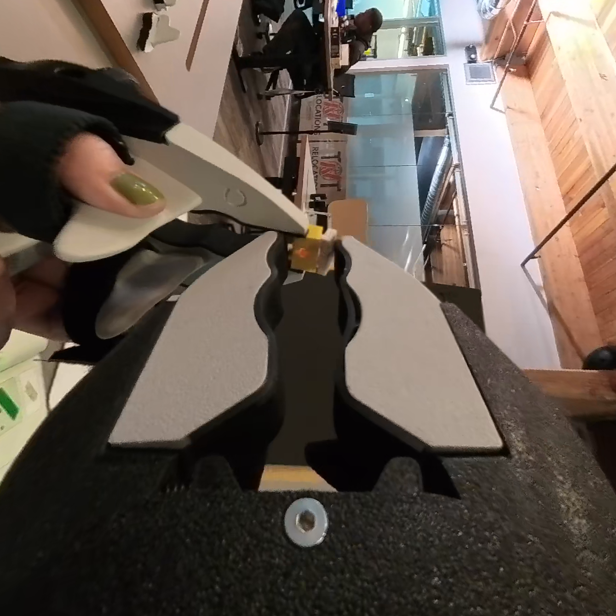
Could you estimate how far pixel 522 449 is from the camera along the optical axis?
0.066 metres

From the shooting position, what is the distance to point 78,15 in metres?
0.457

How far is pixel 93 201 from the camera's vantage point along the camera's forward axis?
0.350 ft

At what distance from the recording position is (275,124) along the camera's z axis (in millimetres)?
4527

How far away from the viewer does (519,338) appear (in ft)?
12.632

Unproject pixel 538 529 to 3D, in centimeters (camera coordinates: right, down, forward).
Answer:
(3.3, 3.0, 5.6)

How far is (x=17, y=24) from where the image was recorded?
376mm

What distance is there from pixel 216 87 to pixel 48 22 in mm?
495

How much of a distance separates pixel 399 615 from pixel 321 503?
14 millimetres

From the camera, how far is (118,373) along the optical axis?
0.077 meters

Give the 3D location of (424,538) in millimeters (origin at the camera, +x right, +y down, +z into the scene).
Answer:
(15, 29, 52)

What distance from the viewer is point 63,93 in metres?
0.113

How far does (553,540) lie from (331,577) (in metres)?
0.032

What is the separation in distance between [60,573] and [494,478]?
61mm

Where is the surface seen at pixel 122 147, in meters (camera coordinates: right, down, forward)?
(-0.059, -0.053, 0.114)

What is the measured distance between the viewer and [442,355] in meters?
0.081
